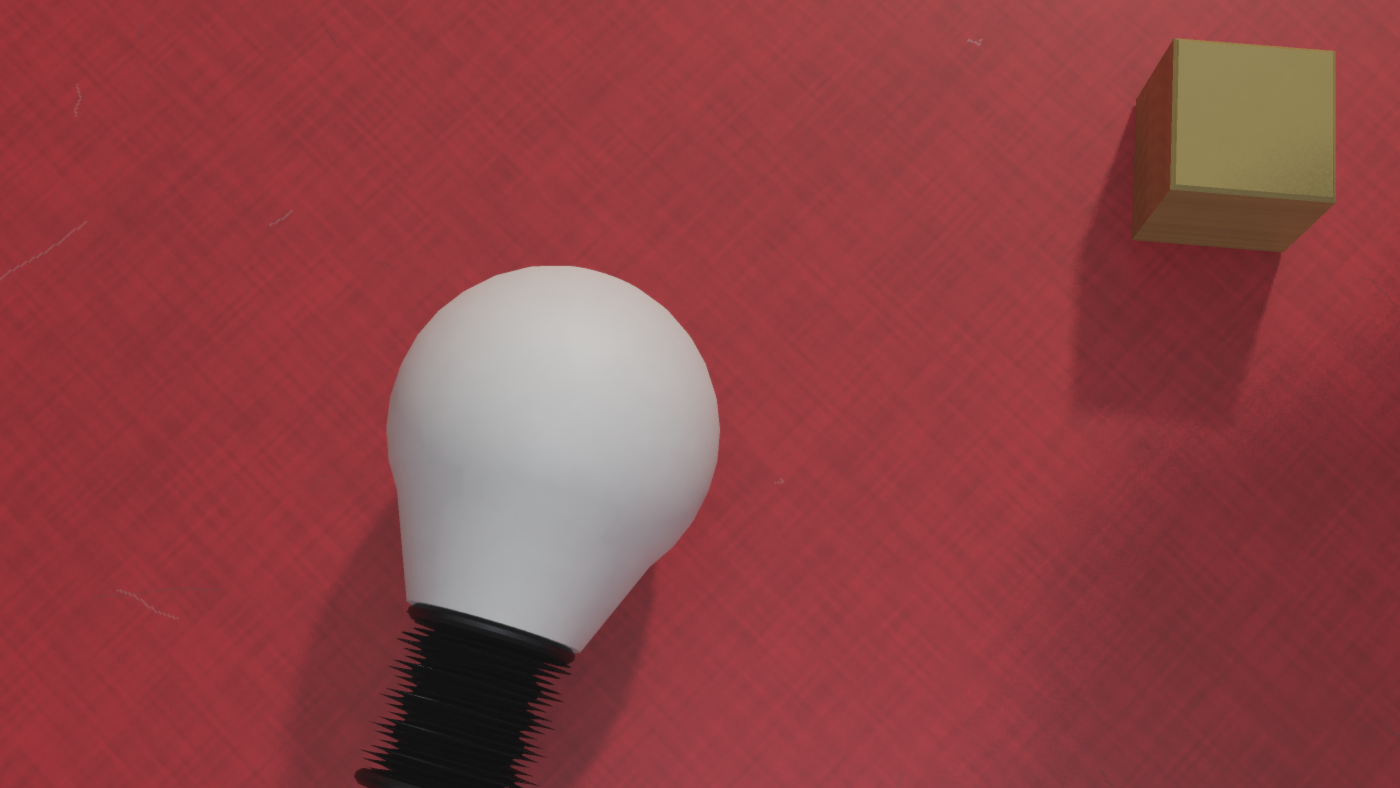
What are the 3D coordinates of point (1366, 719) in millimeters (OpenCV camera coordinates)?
(104, 51, 265)

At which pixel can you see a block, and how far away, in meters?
(1235, 145), 0.261 meters

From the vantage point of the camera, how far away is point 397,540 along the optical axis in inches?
10.70

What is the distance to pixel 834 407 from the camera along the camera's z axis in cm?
27.7

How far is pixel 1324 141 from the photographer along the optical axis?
0.261 metres

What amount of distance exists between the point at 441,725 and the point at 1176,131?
14.2 centimetres

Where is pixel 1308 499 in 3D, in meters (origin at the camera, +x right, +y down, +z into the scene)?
(0.098, 0.017, 0.273)

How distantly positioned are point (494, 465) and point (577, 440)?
1.2cm

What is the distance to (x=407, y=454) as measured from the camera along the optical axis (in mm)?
236

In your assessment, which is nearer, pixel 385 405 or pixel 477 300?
pixel 477 300

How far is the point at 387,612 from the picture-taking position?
0.269 meters

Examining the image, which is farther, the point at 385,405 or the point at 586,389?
the point at 385,405

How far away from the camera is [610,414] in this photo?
229 mm

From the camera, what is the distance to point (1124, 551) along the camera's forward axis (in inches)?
10.68

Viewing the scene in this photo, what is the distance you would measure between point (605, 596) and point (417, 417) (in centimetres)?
3.6

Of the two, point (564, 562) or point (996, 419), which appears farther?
point (996, 419)

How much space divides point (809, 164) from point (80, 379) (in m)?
0.126

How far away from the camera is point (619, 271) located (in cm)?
28.2
